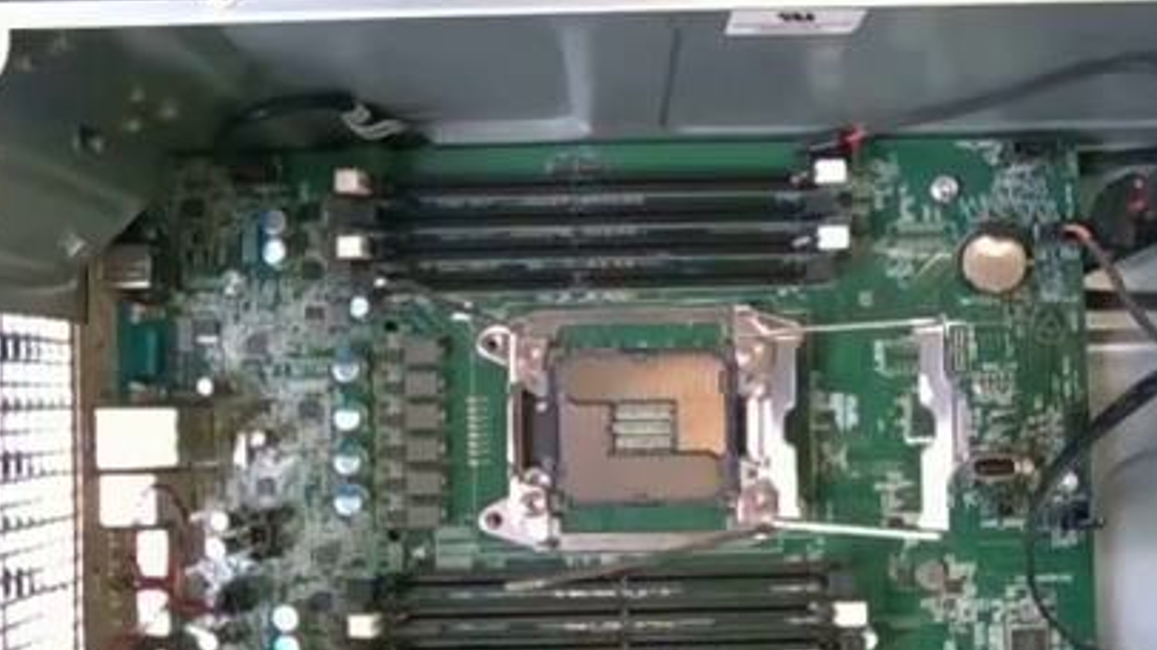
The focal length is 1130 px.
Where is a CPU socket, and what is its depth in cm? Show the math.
Pixel: (645, 440)
Endpoints: (508, 429), (782, 429)
Size in the image = 782 - 508 = 274 px
Physical size ≈ 8.6 cm
Distance = focal length · physical size / size in the image = 1130 · 8.6 / 274 = 35.5 cm
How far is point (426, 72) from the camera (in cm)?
29.0
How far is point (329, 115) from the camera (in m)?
0.329
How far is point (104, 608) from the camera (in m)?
0.333
